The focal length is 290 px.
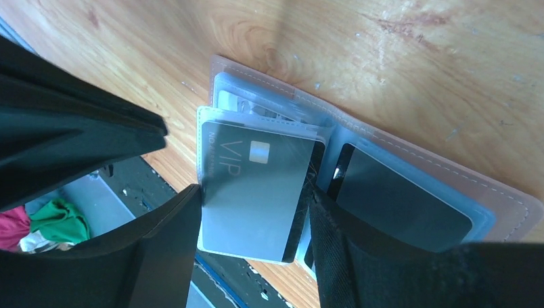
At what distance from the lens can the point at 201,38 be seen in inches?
6.66

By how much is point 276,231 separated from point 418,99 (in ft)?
0.305

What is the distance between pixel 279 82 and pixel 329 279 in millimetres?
93

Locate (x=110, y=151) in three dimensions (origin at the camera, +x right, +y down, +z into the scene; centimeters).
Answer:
(-7.4, -0.1, 13.1)

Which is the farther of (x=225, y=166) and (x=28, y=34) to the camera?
(x=28, y=34)

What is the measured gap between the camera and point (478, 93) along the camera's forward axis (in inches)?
3.74

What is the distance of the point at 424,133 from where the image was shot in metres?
0.111

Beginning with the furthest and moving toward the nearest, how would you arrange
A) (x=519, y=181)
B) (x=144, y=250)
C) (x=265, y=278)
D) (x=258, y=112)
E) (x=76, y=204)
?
(x=76, y=204) > (x=265, y=278) > (x=258, y=112) > (x=519, y=181) > (x=144, y=250)

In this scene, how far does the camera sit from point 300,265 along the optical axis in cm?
19.2

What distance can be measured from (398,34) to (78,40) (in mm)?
309

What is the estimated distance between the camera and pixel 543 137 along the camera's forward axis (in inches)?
3.51

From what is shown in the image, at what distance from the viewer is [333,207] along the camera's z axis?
110 mm

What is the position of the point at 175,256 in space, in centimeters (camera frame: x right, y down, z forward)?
(-3.3, 3.6, 10.0)

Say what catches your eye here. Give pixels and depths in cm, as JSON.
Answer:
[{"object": "black card", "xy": [401, 208], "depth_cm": 11.9}, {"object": "grey credit card marked VIP", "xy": [252, 168], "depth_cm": 13.4}]

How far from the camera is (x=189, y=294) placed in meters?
0.361

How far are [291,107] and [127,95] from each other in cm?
19.1

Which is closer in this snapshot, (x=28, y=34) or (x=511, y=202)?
(x=511, y=202)

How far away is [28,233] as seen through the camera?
2.229 ft
